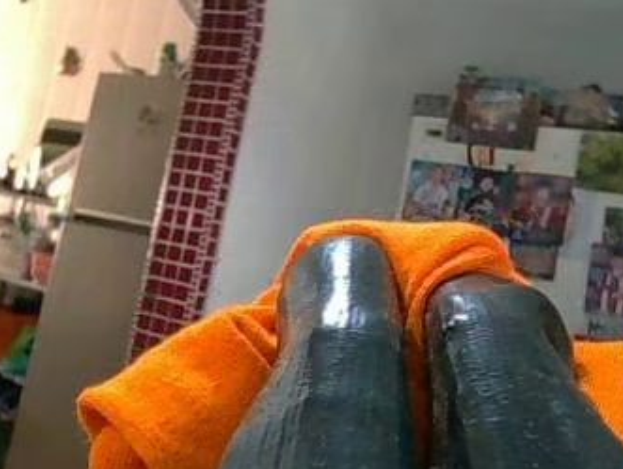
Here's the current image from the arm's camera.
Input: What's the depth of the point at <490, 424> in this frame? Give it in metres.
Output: 0.063 metres.
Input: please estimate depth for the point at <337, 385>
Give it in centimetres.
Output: 6.6 centimetres.
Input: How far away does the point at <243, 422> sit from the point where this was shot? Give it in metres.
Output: 0.070 metres.
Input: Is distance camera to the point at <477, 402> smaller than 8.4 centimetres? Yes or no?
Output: Yes.
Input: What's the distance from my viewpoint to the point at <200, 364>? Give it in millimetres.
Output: 91 millimetres.
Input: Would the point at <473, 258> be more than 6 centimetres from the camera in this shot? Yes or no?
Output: Yes.
